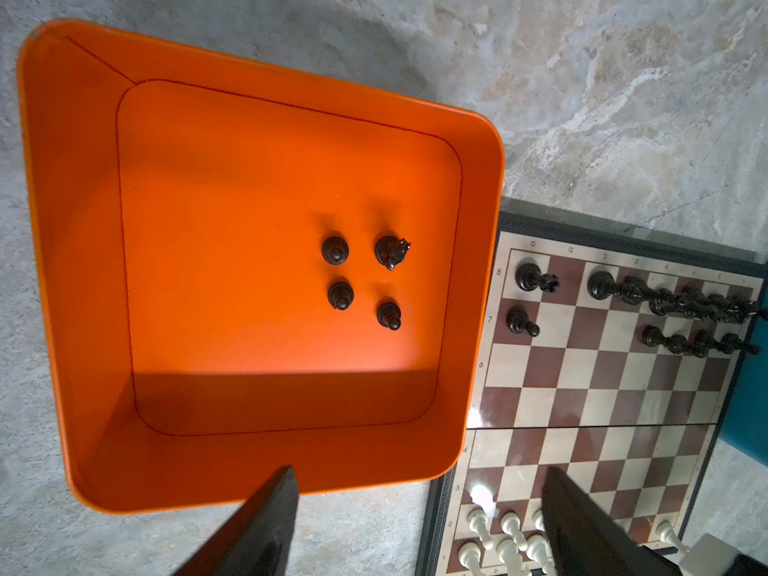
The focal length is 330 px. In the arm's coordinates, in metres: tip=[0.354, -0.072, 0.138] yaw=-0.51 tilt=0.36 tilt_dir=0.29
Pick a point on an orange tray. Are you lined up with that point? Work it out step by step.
Orange tray: pixel (78, 250)
Spot straight below the gripper: (366, 337)
Gap right in the picture ≈ -0.122 m
Gap up in the picture ≈ 0.059 m
Picture right, in the arm's axes = (cos(yaw), sin(yaw)) = (cos(-0.51), sin(-0.51)) = (0.873, -0.488)
Picture up, in the arm's axes = (-sin(yaw), cos(yaw)) = (0.488, 0.873)
Move = gap right × picture right + gap up × picture up = -0.122 × (0.873, -0.488) + 0.059 × (0.488, 0.873) = (-0.078, 0.111) m
New position = tip + move = (0.354, -0.072) + (-0.078, 0.111) = (0.276, 0.039) m
Distance to move = √((-0.078)² + 0.111²) = 0.136 m
Lined up (within 0.02 m)? 0.136 ≥ 0.02, so no
